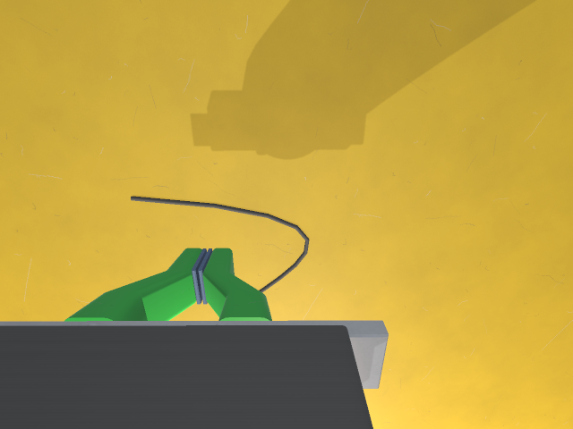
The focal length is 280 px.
Question: From where this photo was taken, how far away is the point at 302,316 in cm? Just the number.
Answer: 31.7

Question: Estimate how far from the lens the point at 515,105 is. Report lengths in cm. Just the number.
Answer: 23.9

Question: Tell me by how much the point at 485,202 is farther from the camera than the point at 178,78. Report lengths in cm. Just the number.
Answer: 4.4

Question: Depth of the point at 139,180 from the viewer in cm? Just the number.
Answer: 25.7

Question: Along the viewing direction, how far away is the point at 216,118 in cm? Just the number.
Answer: 23.9

